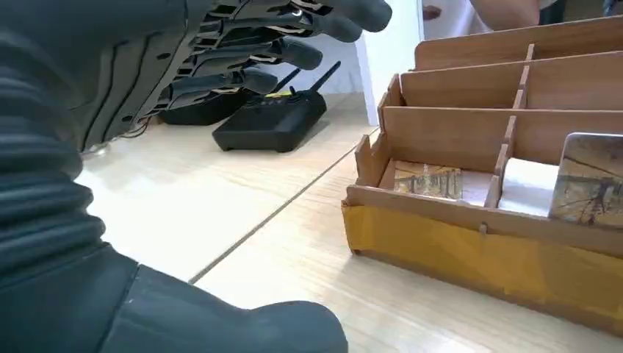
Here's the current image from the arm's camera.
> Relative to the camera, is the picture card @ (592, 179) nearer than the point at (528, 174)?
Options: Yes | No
Yes
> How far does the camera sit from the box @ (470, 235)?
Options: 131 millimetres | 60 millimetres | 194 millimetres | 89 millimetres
194 millimetres
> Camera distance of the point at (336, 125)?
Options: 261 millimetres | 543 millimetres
543 millimetres
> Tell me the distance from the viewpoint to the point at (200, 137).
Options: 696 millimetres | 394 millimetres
696 millimetres
